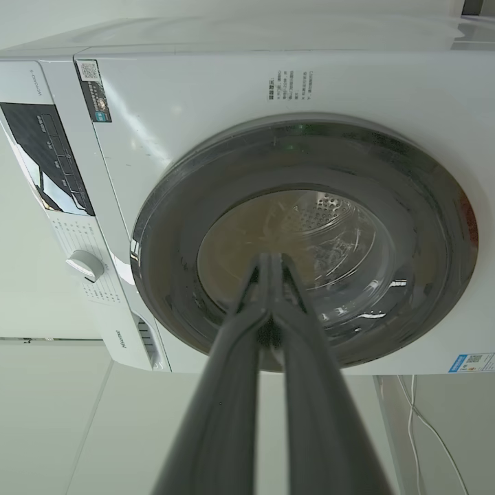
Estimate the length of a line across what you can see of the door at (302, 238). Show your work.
True span ≈ 45.6 cm
Endpoints: (135, 222), (476, 256)
Apparent span = √((476 − 135)² + (256 − 222)²) = 343 px
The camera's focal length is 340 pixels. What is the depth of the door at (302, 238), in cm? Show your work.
Distance = focal length × true span ÷ apparent span = 340 × 45.6 ÷ 343 = 45.2 cm
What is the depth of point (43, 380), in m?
1.286
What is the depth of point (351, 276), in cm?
60.0
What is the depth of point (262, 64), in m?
0.355
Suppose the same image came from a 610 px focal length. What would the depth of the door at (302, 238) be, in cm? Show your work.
Distance = focal length × true span ÷ apparent span = 610 × 45.6 ÷ 343 = 81.1 cm
